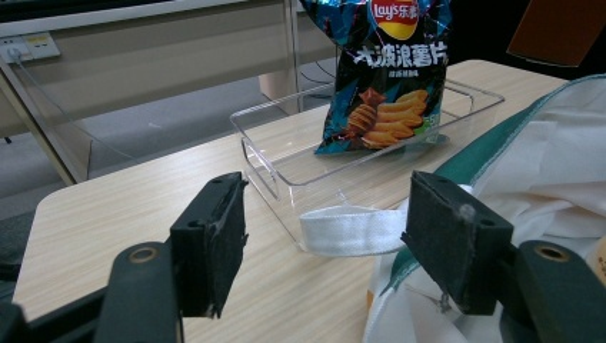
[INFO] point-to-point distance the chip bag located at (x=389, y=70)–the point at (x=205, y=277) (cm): 28.7
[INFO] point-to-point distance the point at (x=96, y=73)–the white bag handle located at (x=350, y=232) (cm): 145.6
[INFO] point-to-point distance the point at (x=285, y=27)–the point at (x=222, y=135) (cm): 67.8
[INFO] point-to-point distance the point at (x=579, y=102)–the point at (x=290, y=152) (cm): 28.5
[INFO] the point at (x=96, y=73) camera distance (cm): 125.8
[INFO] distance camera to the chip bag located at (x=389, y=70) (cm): 30.5
